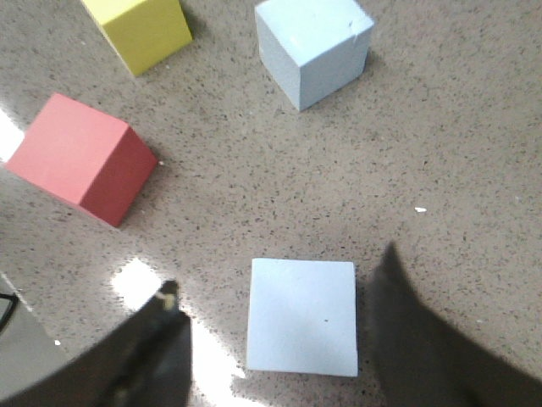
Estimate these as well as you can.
Relative to the camera, the surface at (270, 59) sits at a depth of 326 millimeters.
The camera is separated from the surface at (368, 111) by 331 millimeters.
From the viewpoint of this photo, the surface at (392, 52) is 348 millimeters away.
The z-distance from the camera to the surface at (214, 315) is 286 millimeters.
The estimated depth of the surface at (197, 25) from the camera is 367 millimeters.
The estimated depth of the surface at (214, 277) from the camera is 295 millimeters.
The estimated depth of the surface at (428, 218) from the camera is 299 millimeters.
